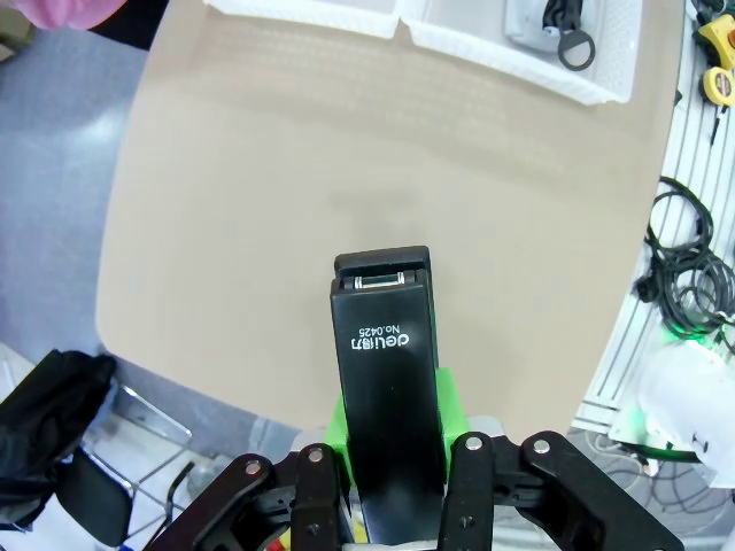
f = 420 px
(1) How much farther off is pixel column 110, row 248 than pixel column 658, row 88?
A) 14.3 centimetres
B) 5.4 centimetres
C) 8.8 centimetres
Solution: C
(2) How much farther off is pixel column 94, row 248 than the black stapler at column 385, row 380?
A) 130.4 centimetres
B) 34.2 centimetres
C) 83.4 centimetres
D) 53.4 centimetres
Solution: A
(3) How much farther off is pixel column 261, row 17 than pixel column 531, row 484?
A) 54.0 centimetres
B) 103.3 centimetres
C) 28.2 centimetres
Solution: C
